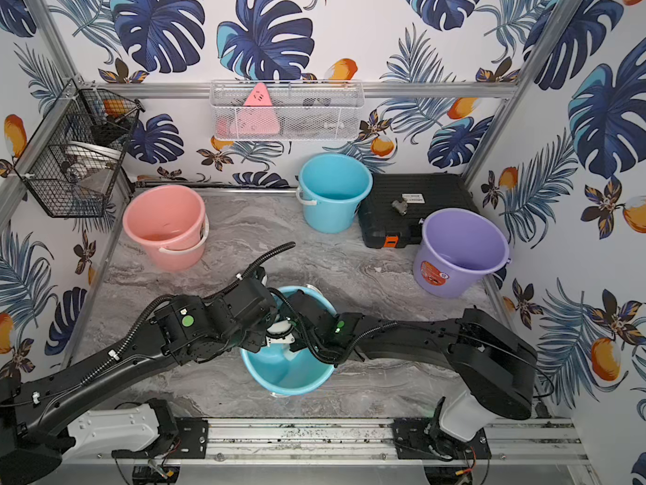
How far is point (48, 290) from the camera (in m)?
0.86
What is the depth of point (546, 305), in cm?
86.3
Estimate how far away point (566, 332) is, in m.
0.80
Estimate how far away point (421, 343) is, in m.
0.51
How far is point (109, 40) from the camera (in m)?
0.86
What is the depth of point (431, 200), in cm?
111.9
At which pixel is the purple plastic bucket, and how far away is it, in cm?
(457, 247), 88.2 cm
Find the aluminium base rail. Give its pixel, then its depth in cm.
(230, 441), 77.0 cm
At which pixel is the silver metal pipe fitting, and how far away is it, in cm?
(402, 207), 107.7 cm
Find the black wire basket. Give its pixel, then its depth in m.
(73, 166), 0.846 m
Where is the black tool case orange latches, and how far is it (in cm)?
(391, 213), 108.2 cm
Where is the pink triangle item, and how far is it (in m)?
(257, 112), 0.939 m
